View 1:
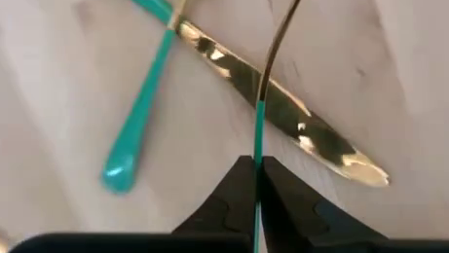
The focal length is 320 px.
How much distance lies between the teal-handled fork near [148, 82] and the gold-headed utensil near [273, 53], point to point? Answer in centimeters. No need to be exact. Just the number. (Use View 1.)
7

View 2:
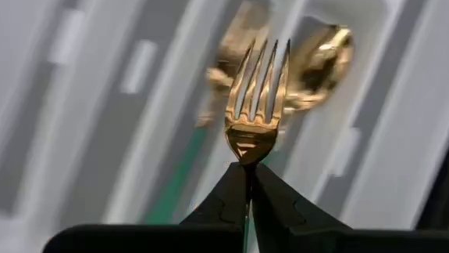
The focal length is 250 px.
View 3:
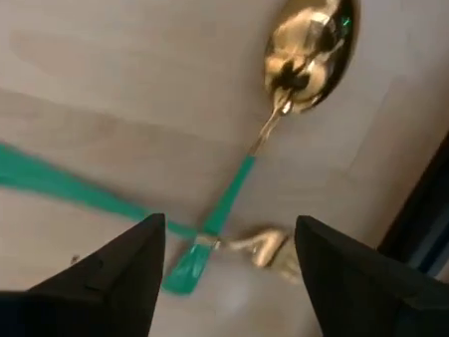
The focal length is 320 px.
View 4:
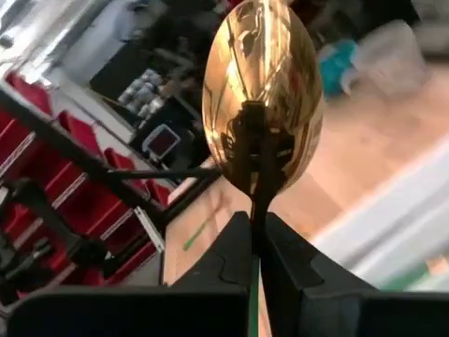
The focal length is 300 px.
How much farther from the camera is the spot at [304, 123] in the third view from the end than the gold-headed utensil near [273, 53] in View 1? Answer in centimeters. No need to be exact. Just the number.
3

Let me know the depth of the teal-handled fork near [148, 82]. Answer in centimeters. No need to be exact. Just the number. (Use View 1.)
17

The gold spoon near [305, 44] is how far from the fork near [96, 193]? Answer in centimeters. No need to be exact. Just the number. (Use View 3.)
11

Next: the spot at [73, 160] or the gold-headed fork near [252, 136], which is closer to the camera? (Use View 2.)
gold-headed fork near [252, 136]

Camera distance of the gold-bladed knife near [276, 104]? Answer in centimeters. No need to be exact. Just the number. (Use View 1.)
16

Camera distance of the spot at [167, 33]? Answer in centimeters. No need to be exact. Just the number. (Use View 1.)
16

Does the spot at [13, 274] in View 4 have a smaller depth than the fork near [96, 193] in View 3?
no

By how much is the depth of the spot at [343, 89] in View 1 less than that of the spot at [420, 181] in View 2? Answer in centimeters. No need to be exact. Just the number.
4

